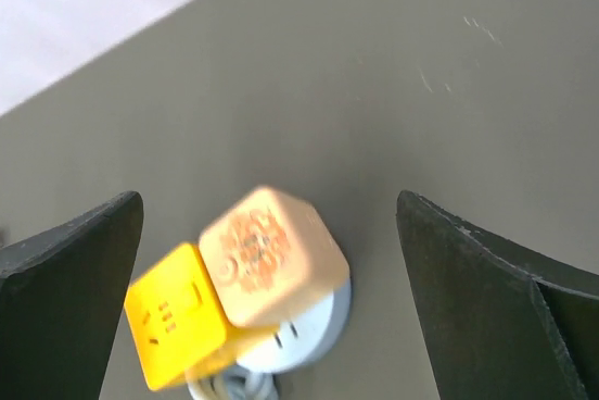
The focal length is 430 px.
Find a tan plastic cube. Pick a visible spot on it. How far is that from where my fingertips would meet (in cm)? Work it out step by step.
Where the fingertips would meet: pixel (269, 200), depth ≈ 14.9 cm
Tan plastic cube: pixel (273, 259), depth ≈ 21.4 cm
Forward = object depth - fingertip depth = 21.4 - 14.9 = 6.5 cm
Right of the fingertips ≈ 0.1 cm
Down from the fingertips ≈ 3.8 cm
Total distance = √(forward² + right² + down²) = √(6.5² + 0.1² + 3.8²) = 7.5 cm
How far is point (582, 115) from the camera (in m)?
0.242
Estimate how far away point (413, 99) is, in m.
0.294
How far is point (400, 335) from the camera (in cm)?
25.6
